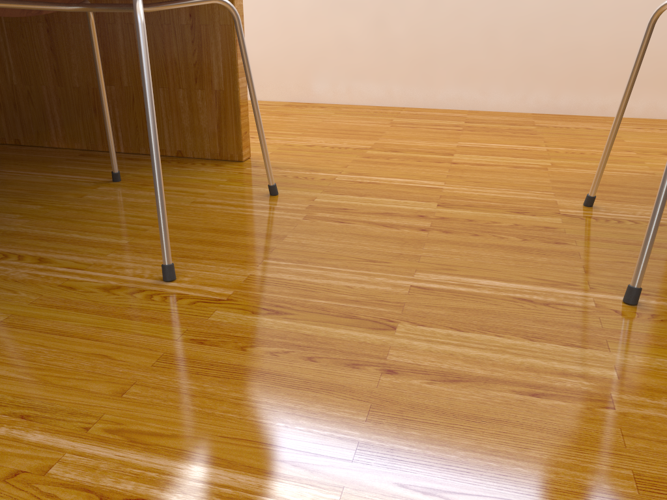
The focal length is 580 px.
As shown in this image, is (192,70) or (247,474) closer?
(247,474)

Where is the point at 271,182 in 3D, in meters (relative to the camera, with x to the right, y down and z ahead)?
(-0.12, -0.13, 1.14)

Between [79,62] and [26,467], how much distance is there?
120 cm

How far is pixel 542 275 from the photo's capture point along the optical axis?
2.69 ft

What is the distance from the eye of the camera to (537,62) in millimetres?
2019

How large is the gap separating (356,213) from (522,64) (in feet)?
4.24

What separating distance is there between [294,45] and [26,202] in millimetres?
1376

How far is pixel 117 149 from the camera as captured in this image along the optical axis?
1.48m

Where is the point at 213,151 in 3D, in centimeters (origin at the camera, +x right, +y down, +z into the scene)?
(-29, -24, 141)

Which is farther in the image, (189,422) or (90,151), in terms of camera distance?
(90,151)

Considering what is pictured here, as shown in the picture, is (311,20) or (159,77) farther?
(311,20)

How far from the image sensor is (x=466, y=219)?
1.03 meters

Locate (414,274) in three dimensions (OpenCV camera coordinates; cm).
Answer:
(11, 3, 82)

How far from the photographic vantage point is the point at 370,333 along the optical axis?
2.20 ft

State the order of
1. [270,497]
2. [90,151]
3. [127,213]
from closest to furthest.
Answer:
[270,497]
[127,213]
[90,151]

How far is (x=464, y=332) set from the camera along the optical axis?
67cm

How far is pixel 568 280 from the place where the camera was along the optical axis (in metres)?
0.80

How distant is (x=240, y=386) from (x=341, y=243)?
39 centimetres

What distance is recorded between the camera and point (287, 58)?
224 centimetres

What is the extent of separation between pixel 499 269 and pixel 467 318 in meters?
0.16

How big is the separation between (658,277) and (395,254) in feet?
1.22

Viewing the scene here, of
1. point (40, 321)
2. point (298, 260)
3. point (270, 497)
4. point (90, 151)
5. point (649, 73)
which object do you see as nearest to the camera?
point (270, 497)

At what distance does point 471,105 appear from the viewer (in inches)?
83.9
